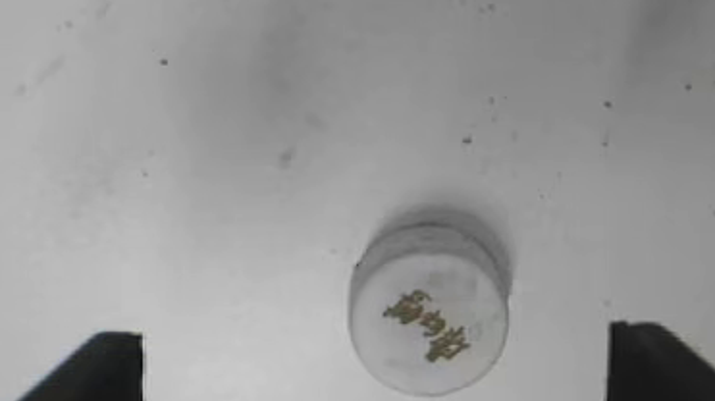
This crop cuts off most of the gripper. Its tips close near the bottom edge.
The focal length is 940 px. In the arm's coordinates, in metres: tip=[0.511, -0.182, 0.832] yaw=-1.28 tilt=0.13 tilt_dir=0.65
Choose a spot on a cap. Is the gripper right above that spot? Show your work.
Cap: at (428, 309)
Where the gripper would land: (385, 278)
Gap right in the picture ≈ 0.008 m
Gap up in the picture ≈ -0.005 m
Picture right, in the arm's axes = (cos(yaw), sin(yaw)) = (cos(-1.28), sin(-1.28)) = (0.287, -0.958)
Picture up, in the arm's axes = (-sin(yaw), cos(yaw)) = (0.958, 0.287)
Move = gap right * picture right + gap up * picture up = 0.008 * (0.287, -0.958) + (-0.005) * (0.958, 0.287) = (-0.002, -0.009) m
Target = tip + move = (0.511, -0.182) + (-0.002, -0.009) = (0.509, -0.191) m
Length of the move = sqrt((-0.002)^2 + (-0.009)^2) = 0.009 m
Lined up (within 0.02 m)? 0.009 < 0.02, so yes
